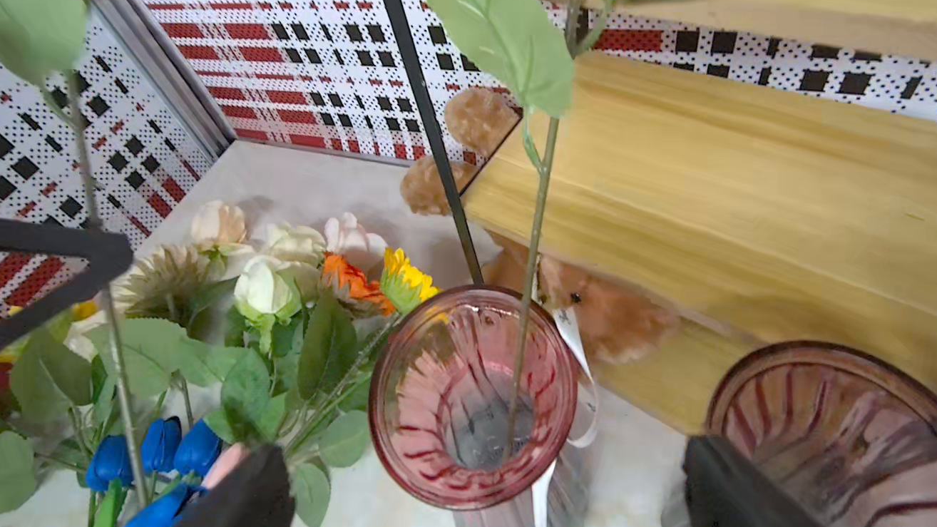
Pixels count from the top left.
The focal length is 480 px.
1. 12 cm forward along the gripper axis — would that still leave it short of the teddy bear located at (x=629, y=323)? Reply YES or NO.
YES
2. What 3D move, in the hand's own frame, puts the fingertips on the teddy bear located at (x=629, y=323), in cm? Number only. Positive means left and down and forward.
-10.7, 14.6, 22.3
